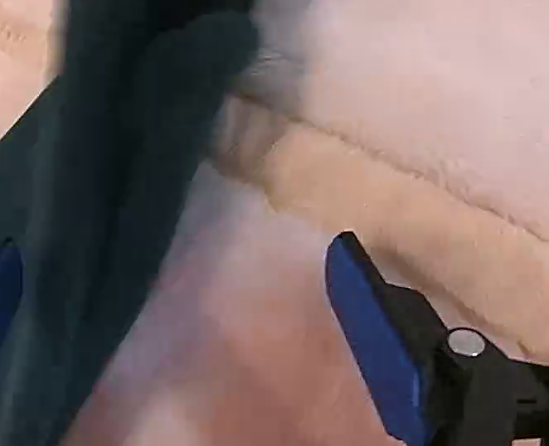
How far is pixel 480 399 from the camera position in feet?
0.231

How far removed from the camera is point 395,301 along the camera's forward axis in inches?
3.78

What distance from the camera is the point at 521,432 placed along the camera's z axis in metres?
0.073

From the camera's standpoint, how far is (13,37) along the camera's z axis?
1.335 feet

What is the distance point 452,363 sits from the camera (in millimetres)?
79

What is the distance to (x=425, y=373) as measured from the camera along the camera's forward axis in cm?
7.8
